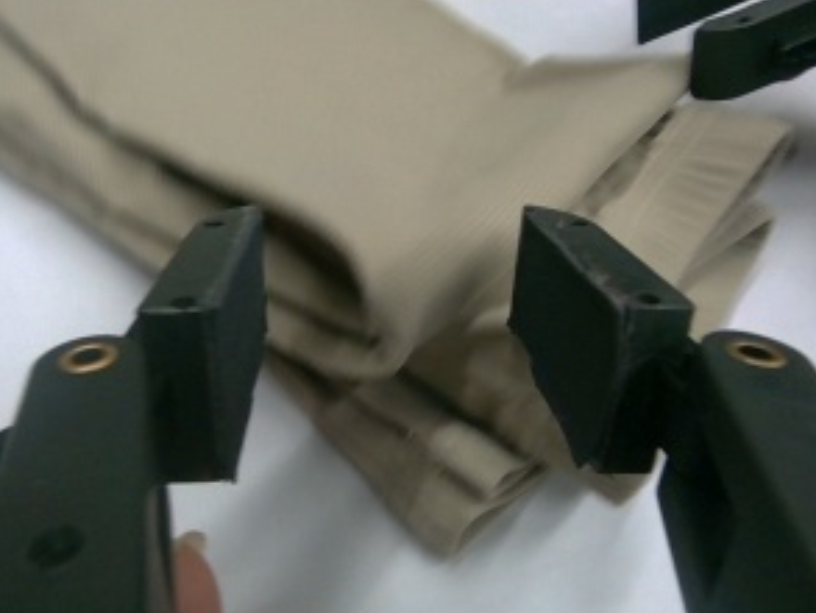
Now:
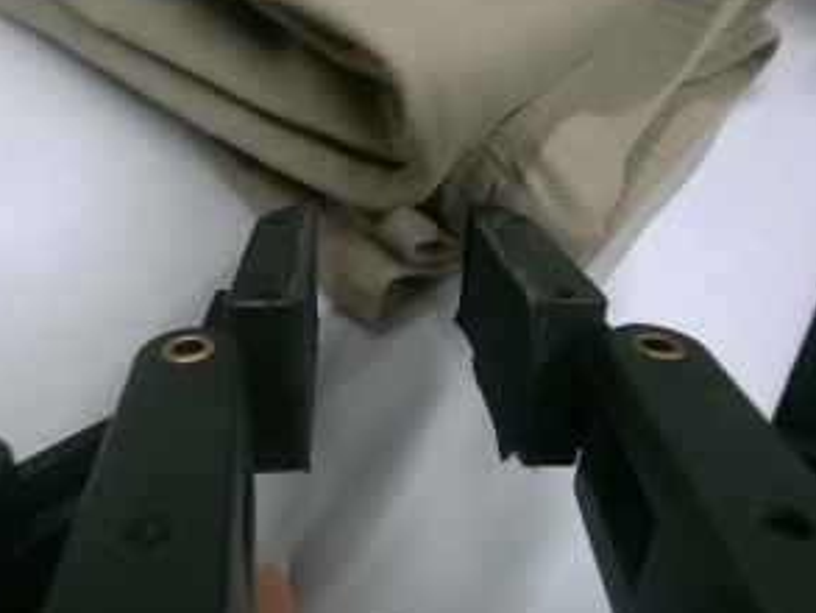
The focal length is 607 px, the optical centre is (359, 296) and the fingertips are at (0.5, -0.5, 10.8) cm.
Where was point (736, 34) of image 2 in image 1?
[735, 216]
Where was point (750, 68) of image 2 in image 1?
[750, 245]
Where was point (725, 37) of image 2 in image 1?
[725, 221]
